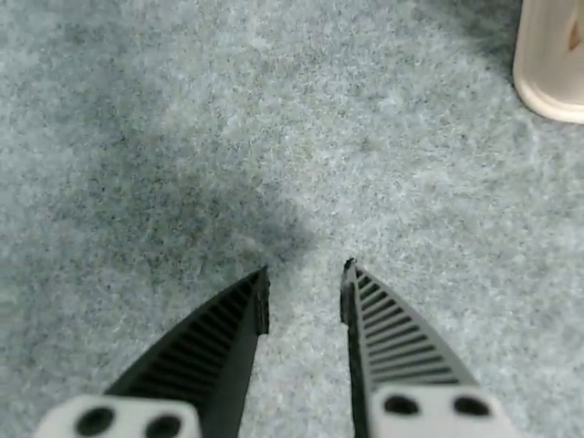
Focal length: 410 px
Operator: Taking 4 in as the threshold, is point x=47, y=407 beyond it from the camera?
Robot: Yes
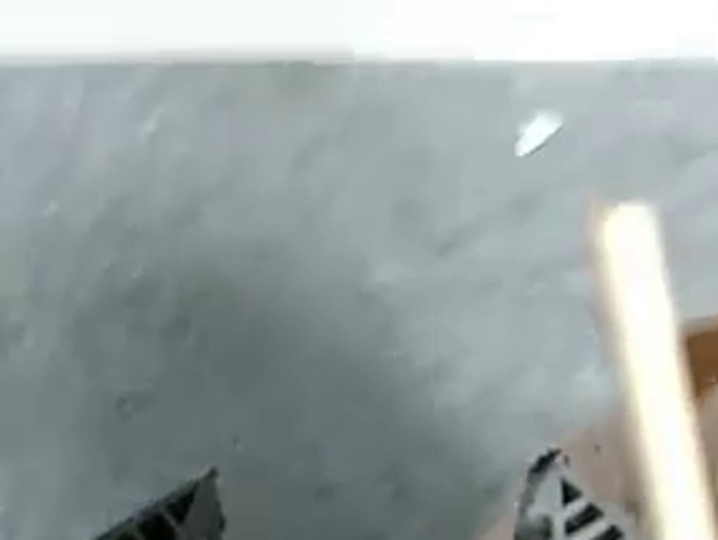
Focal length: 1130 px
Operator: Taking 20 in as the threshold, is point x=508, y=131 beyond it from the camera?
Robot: No
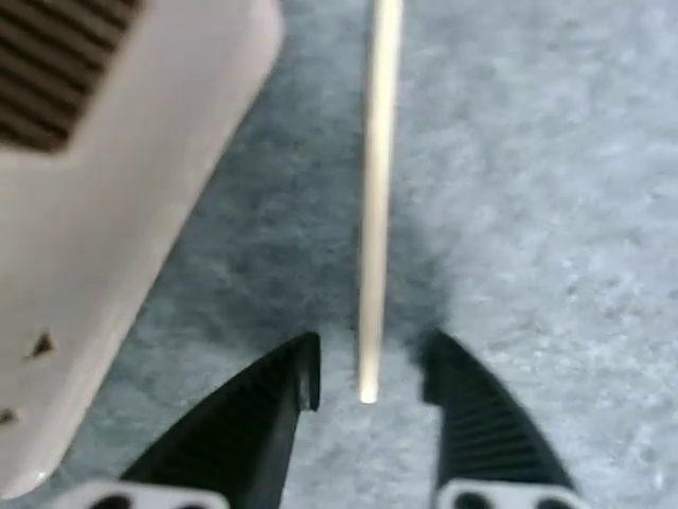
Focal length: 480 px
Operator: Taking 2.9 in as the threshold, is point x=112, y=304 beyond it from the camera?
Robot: Yes
